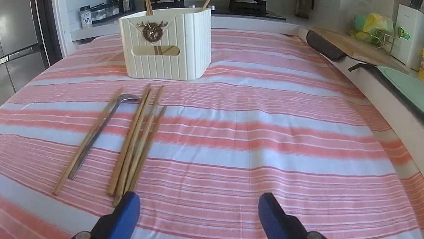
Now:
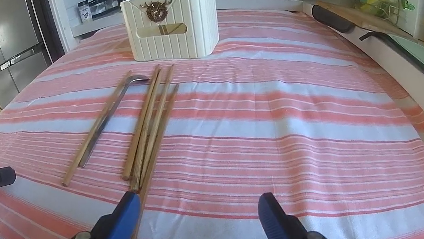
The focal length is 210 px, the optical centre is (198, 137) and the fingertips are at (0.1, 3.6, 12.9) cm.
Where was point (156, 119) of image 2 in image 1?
[141, 140]
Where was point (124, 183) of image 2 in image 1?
[108, 198]
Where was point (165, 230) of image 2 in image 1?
out of view
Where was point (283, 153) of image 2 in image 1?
[254, 183]
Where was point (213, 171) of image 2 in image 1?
[188, 196]
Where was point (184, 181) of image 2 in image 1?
[161, 202]
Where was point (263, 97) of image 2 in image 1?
[243, 126]
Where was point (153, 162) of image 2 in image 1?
[135, 181]
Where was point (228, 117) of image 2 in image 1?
[208, 144]
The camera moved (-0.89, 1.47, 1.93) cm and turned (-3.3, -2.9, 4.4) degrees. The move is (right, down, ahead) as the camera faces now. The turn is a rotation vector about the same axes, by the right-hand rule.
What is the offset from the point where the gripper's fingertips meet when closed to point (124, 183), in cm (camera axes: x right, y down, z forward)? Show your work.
Same point in image 1: (108, 198)
Lens distortion: too large to triangulate
Depth by eye ≈ 17.1 cm
Right of the camera ≈ -6.4 cm
Down from the camera ≈ 3.9 cm
From the fingertips = (right, down, depth) − fingertips = (-6.4, 3.9, 17.1) − (0.1, 3.6, 12.9) = (-6.5, 0.3, 4.2) cm
Would the fingertips close on that exact spot? no
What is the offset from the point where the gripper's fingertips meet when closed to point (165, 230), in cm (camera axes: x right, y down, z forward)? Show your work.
Same point in image 1: out of view, so can't triangulate
Depth by eye ≈ 13.4 cm
Right of the camera ≈ -2.2 cm
Down from the camera ≈ 6.4 cm
From the fingertips = (right, down, depth) − fingertips = (-2.2, 6.4, 13.4) − (0.1, 3.6, 12.9) = (-2.3, 2.8, 0.5) cm
Would the fingertips close on that exact spot? no
